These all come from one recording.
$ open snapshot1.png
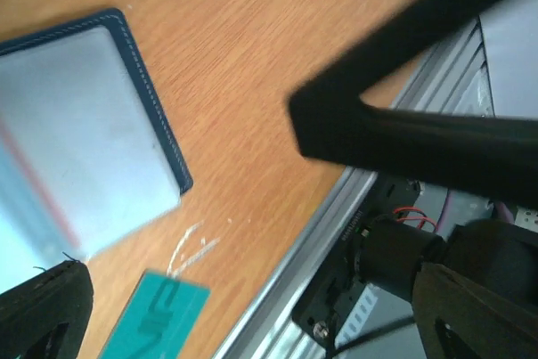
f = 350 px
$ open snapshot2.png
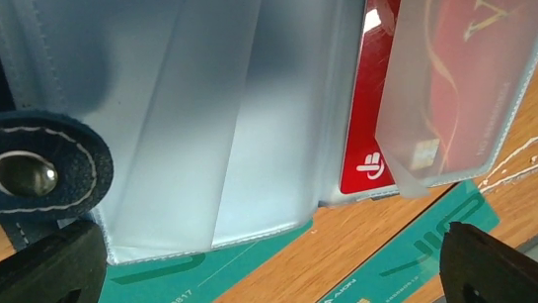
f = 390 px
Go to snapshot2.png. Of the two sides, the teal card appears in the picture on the right.
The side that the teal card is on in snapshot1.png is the left.
